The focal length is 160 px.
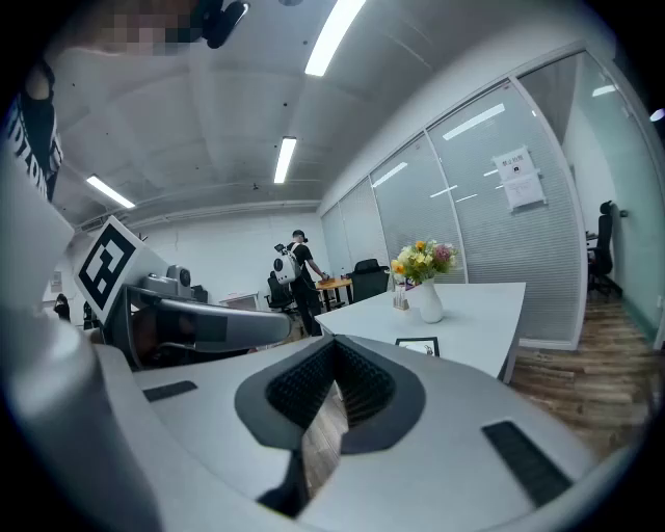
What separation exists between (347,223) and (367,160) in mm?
1297

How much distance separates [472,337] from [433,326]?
0.568 ft

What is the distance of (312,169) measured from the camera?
11.219ft

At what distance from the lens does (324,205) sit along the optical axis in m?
4.053

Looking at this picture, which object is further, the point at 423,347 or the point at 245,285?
the point at 245,285

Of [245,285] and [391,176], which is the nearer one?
[391,176]

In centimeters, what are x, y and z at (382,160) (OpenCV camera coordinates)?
(70.2, -149.2, 201.6)

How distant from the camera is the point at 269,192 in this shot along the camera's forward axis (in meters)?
3.760

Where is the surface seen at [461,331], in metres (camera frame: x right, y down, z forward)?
(0.478, 0.264, 0.467)

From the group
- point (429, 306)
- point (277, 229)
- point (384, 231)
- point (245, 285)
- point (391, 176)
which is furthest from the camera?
point (277, 229)

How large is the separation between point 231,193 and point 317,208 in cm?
241.0

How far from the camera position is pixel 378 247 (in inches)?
97.40

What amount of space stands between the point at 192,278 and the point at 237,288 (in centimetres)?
125.6

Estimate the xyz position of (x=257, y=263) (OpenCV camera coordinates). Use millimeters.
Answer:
(-2040, 35, 3860)

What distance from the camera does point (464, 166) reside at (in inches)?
43.28

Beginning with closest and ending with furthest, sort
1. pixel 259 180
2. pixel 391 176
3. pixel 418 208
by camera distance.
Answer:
pixel 418 208 → pixel 391 176 → pixel 259 180

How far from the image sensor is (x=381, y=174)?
6.968 feet

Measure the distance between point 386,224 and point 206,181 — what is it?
382.9 centimetres

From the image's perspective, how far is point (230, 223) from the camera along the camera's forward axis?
3.719 metres

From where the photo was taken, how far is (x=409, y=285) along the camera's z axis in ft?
4.285

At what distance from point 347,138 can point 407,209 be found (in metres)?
2.054

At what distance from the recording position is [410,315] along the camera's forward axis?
753 millimetres

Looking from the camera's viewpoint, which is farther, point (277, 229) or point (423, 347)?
point (277, 229)
